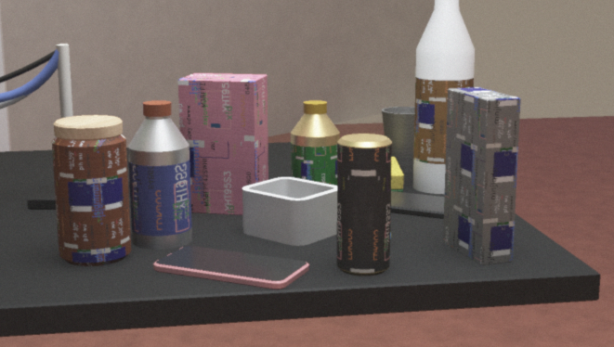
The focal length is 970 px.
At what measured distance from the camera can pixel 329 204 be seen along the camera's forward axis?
1074 mm

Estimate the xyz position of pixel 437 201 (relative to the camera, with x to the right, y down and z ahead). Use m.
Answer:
(0.162, 0.035, 1.201)

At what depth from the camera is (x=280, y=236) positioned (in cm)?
105.9

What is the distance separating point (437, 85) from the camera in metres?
1.24

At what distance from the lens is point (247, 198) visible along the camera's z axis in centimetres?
108.2

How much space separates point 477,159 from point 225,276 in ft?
0.91

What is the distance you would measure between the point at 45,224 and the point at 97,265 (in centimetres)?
18.3

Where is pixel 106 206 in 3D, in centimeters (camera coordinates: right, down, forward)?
(-20.1, 3.3, 96.9)

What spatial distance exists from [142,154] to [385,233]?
0.27 meters

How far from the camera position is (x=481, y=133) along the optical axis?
3.151 ft

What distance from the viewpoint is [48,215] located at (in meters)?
1.17

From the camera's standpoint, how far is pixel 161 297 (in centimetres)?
89.5

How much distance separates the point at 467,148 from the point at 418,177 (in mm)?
300

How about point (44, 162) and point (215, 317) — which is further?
point (44, 162)

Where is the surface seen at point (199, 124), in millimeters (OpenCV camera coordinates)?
(-129, -58, 1157)

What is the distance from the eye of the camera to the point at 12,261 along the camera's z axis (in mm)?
1000

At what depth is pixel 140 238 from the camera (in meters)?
1.04

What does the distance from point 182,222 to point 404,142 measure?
0.45 meters

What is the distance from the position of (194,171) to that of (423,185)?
1.019 ft
